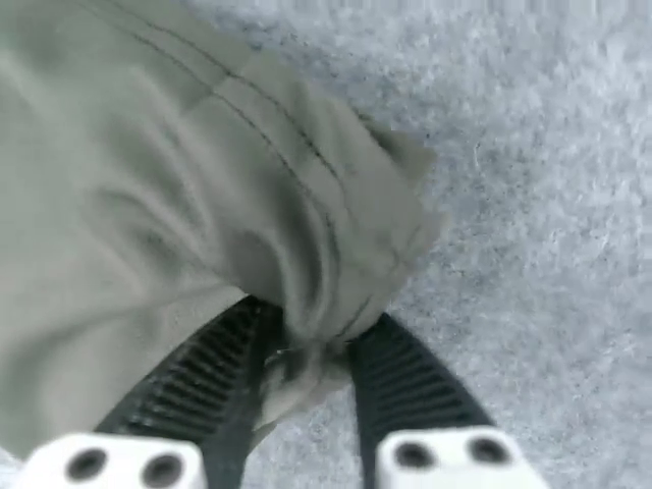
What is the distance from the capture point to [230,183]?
130mm

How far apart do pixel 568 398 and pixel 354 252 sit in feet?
0.335

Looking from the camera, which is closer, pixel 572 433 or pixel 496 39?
pixel 496 39

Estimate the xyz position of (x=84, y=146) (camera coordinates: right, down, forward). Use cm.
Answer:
(-6.8, -2.7, 13.3)

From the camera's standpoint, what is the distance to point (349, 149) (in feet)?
0.422

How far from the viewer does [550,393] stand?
0.546ft

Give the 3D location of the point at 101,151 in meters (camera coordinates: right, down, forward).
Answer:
(-0.063, -0.025, 0.133)

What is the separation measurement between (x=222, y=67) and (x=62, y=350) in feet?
0.340

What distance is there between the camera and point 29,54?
0.424 ft

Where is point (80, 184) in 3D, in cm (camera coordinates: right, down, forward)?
(-7.0, -1.6, 13.7)

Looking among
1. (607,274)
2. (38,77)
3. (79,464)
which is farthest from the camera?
(607,274)

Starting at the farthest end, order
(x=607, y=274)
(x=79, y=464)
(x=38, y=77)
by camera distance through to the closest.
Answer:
(x=607, y=274) > (x=38, y=77) > (x=79, y=464)

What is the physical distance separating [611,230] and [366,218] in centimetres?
8.4

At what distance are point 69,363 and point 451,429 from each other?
126 millimetres

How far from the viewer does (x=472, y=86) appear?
0.142 m

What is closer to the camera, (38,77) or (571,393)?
(38,77)

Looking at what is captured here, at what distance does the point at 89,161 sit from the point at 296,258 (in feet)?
0.218

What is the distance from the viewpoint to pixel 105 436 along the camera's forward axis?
0.078 metres

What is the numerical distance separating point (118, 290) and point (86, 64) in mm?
66

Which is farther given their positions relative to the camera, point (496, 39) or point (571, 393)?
point (571, 393)

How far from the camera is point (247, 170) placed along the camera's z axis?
0.130m

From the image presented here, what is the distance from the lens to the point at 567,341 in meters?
0.161

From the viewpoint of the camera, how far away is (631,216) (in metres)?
0.150
